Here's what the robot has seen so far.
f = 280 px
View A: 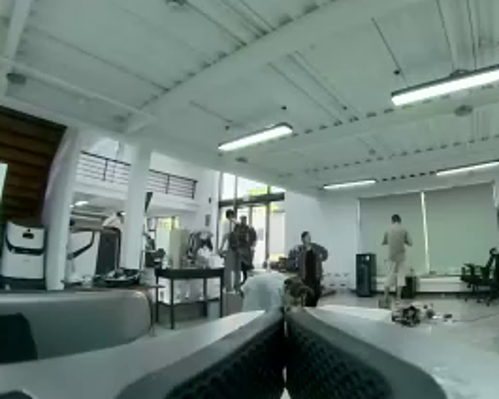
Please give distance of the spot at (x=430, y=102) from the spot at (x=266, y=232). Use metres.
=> 3.91
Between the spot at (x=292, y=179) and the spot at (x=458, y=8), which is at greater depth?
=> spot at (x=292, y=179)
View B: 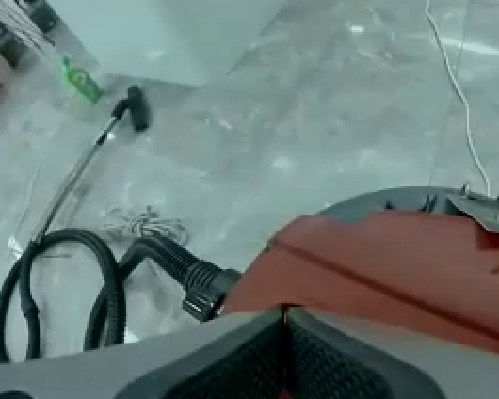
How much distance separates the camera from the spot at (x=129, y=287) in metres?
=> 0.72
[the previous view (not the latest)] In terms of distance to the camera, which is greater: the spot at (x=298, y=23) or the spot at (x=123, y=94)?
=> spot at (x=123, y=94)
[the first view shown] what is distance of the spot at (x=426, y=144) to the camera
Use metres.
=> 4.27
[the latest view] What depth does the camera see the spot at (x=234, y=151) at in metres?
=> 0.77
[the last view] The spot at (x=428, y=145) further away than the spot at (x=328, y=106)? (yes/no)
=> No
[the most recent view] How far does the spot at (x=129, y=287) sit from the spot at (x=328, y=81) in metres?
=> 0.78
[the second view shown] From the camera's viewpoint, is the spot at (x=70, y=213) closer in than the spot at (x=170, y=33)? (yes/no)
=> No
